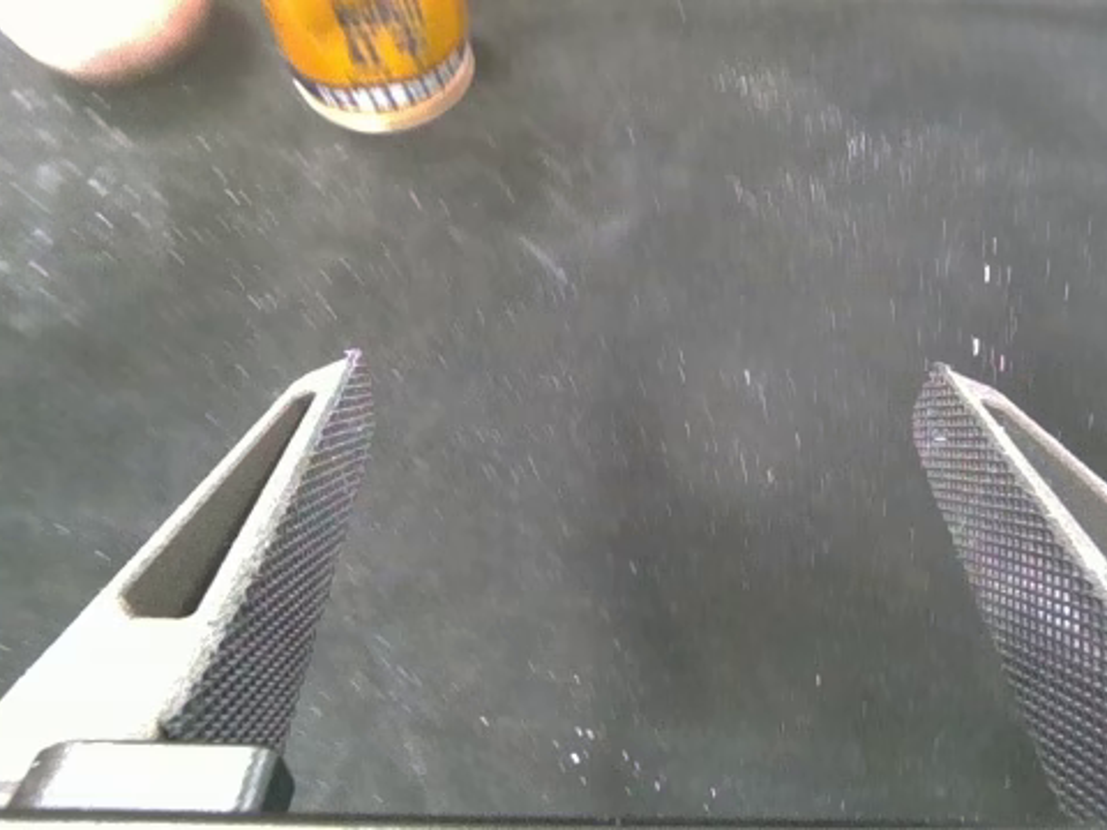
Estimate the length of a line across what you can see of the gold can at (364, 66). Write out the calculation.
Actual size ~ 6.1 cm
Edge pixels: (289, 66), (473, 66)
Size in pixels = 473 - 289 = 184 px
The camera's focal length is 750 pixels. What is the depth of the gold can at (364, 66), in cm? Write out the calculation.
Distance from the camera = focal length * actual size / size in pixels = 750 * 6.1 / 184 = 24.9 cm
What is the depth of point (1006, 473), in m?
0.103
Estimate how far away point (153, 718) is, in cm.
7.1
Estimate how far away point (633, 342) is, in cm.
22.5
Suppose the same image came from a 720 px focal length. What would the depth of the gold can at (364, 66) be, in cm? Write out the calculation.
Distance from the camera = focal length * actual size / size in pixels = 720 * 6.1 / 184 = 23.9 cm
